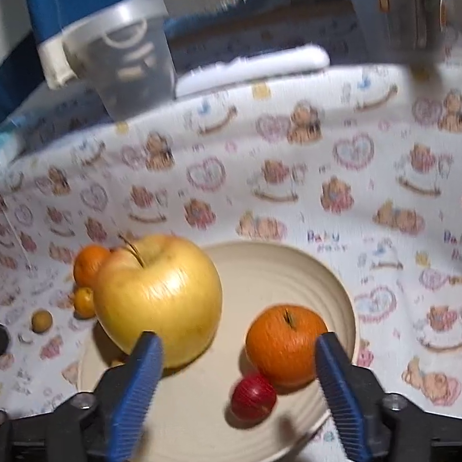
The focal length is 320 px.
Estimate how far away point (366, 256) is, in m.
0.26
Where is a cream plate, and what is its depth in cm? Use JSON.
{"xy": [190, 442], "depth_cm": 16.7}
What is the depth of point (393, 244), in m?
0.27
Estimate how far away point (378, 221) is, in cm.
27.5
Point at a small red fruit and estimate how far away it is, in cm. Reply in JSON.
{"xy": [255, 396], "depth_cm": 15.6}
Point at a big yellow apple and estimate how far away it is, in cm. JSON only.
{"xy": [158, 282], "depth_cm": 18.2}
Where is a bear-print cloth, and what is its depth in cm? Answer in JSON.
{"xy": [401, 175], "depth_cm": 24.8}
